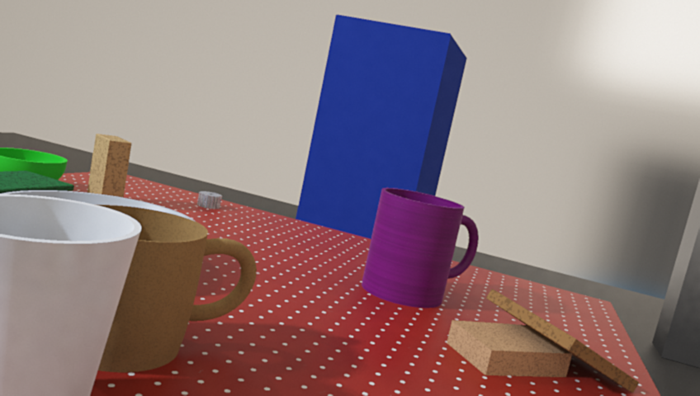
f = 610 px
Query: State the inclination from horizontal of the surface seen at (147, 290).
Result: ~89°
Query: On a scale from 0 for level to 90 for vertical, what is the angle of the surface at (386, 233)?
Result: ~90°
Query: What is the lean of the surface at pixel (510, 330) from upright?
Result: ~90°
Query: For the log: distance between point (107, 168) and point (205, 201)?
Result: ~0.14 m
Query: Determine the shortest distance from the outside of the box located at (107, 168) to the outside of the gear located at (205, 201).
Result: ~0.11 m
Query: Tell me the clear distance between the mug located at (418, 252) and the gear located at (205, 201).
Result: ~0.27 m
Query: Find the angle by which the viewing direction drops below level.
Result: ~8°
